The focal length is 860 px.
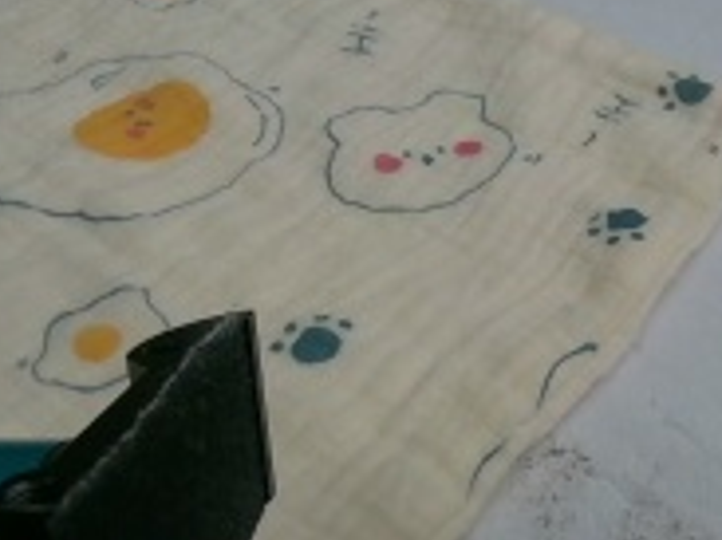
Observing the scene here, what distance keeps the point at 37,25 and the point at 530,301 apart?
20.1 centimetres

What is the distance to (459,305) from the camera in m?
0.200

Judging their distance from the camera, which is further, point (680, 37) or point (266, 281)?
point (680, 37)

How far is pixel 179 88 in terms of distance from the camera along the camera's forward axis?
0.900ft

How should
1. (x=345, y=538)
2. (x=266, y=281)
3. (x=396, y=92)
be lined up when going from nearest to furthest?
(x=345, y=538) → (x=266, y=281) → (x=396, y=92)

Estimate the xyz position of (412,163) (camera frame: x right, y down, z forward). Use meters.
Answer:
(0.015, -0.029, 0.238)

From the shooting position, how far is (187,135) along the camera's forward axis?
0.846 ft

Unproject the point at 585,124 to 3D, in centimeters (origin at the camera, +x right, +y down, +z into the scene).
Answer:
(6.5, -4.2, 24.3)

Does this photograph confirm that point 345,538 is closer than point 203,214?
Yes

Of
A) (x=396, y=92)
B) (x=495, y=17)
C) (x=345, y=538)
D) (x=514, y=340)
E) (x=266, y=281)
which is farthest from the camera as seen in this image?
(x=495, y=17)

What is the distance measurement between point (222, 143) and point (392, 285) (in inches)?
2.98

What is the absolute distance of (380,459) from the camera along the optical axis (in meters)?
0.173

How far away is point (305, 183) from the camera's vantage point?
0.778ft

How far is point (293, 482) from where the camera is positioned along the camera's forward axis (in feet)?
0.565

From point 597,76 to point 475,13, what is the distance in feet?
0.174

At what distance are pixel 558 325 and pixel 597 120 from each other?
0.081m

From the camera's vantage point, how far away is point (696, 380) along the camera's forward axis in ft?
0.577

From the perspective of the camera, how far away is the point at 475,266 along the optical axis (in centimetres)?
20.8

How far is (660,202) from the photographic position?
21.6 centimetres

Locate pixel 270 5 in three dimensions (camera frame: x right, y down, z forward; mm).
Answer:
(-28, -89, 306)

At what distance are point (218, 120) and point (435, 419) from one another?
12.4 cm

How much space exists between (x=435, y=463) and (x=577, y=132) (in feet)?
0.379
